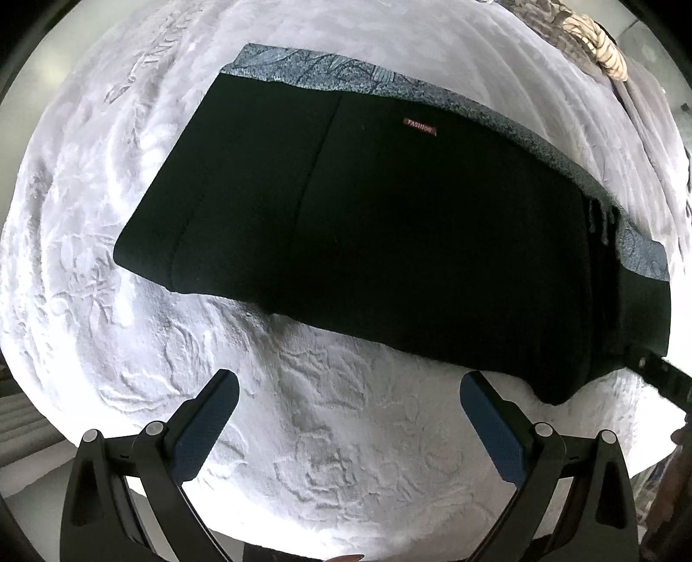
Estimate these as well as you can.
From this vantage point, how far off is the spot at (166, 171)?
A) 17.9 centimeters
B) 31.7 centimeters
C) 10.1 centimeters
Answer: A) 17.9 centimeters
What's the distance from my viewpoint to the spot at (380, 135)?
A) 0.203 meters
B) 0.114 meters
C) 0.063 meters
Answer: A) 0.203 meters
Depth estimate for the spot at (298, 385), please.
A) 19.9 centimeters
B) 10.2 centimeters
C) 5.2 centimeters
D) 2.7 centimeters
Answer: A) 19.9 centimeters
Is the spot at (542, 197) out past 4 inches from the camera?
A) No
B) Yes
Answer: B) Yes
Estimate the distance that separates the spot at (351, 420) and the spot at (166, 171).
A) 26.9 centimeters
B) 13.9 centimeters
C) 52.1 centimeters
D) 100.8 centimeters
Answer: A) 26.9 centimeters
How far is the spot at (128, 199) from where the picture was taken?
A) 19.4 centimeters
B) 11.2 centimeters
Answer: A) 19.4 centimeters
